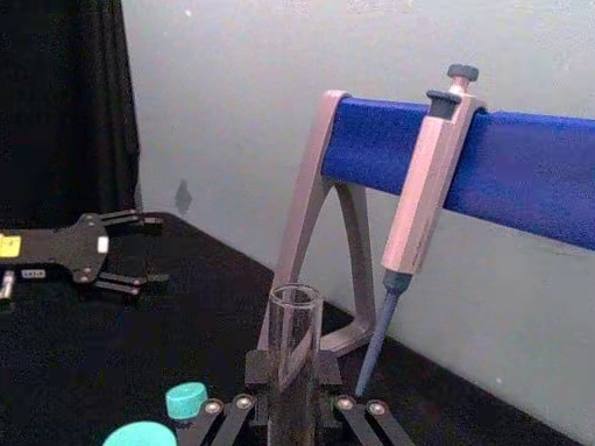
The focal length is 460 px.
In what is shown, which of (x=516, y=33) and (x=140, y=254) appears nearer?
(x=516, y=33)

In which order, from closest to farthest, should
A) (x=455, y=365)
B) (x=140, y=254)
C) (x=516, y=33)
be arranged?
(x=516, y=33)
(x=455, y=365)
(x=140, y=254)

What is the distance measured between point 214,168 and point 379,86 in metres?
0.366

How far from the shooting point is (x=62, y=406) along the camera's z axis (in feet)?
1.296

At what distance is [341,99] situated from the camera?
391mm

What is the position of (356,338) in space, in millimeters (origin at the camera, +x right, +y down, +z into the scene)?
(64, 126, 509)

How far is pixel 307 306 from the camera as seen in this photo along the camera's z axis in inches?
5.48

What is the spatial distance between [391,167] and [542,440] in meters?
0.265

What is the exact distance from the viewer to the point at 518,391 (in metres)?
0.435

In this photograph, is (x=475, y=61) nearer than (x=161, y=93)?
Yes

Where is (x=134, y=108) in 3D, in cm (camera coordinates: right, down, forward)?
(-35.1, -24.6, 96.4)

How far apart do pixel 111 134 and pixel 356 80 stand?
2.136 ft

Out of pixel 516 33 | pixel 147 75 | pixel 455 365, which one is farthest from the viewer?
pixel 147 75

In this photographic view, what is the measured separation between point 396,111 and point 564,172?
0.127 meters

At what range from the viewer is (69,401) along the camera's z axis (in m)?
0.403

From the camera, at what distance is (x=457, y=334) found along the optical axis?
47.2 cm

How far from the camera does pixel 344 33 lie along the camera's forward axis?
509 millimetres

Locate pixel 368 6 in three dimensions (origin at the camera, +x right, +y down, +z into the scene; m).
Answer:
(0.073, -0.226, 0.478)

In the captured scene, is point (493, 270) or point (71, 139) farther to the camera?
point (71, 139)

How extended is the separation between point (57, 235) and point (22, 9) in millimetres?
662

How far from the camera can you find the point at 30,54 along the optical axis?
84.5 centimetres

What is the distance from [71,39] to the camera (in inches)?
34.94

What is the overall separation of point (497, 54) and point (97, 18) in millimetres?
802
